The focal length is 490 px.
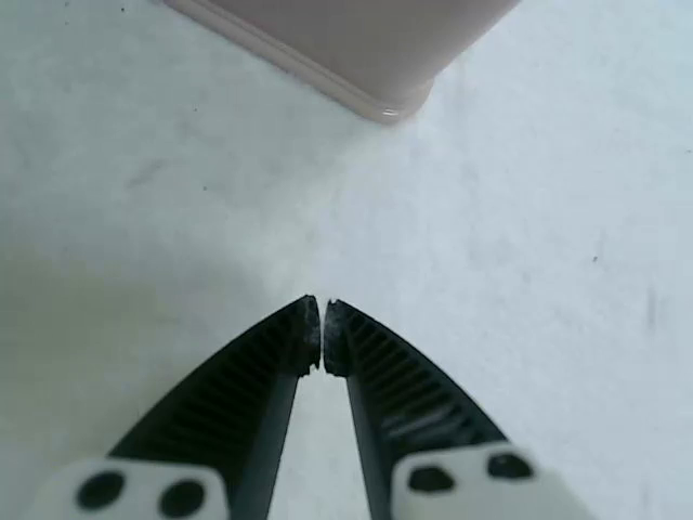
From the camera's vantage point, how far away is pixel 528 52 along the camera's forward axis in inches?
8.32

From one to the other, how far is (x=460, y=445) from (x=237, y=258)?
96 mm

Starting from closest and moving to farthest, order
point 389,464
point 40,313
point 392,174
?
1. point 389,464
2. point 40,313
3. point 392,174

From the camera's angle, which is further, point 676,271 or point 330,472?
point 676,271

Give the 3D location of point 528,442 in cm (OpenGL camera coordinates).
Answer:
(6.2, -6.6, -17.8)

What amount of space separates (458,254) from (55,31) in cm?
15.2

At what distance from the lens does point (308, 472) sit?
0.497ft

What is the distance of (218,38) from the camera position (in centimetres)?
16.8

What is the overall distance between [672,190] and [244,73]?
19.2cm

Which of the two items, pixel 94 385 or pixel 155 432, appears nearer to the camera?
pixel 155 432

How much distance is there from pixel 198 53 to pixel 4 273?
0.09 m

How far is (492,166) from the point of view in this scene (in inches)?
7.61

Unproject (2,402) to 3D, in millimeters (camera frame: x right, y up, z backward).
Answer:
(-95, -38, -130)

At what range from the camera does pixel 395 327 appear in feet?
0.56

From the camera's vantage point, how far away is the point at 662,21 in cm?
24.3

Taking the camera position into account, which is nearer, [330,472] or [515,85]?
[330,472]

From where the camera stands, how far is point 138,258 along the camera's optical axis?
0.15 m

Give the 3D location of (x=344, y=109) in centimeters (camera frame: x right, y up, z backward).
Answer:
(-0.5, 5.5, -17.8)

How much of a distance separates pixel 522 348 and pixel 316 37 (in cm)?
13.3

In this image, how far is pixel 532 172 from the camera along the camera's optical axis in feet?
0.65

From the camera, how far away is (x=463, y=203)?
0.610ft

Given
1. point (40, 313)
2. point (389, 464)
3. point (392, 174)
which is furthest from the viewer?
point (392, 174)
